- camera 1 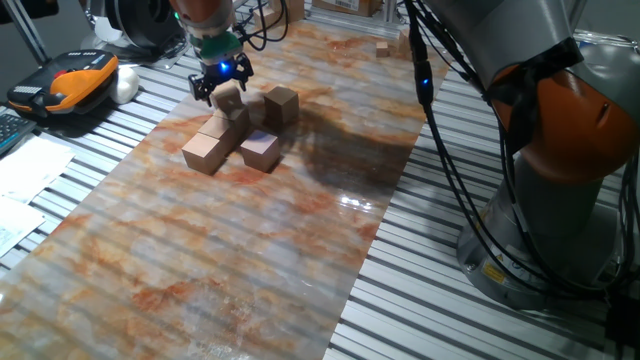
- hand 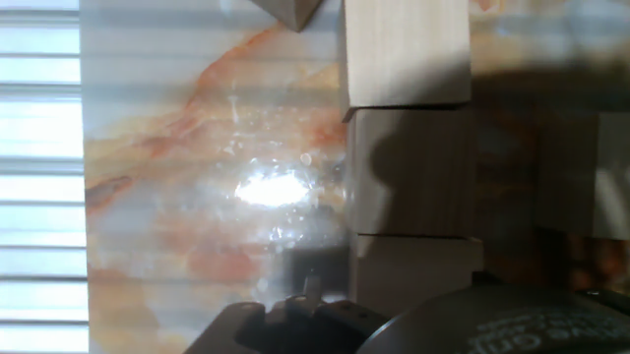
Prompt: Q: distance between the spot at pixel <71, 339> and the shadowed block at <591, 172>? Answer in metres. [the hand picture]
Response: 0.304

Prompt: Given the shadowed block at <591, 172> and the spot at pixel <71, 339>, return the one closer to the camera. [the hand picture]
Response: shadowed block at <591, 172>

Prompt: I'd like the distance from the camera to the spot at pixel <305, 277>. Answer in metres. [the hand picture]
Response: 0.271

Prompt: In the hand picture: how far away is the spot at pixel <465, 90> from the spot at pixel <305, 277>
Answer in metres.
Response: 0.141

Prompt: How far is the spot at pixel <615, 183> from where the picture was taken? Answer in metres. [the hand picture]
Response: 0.213

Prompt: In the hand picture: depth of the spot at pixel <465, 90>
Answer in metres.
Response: 0.214

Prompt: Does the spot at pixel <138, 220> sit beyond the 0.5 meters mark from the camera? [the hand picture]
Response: No

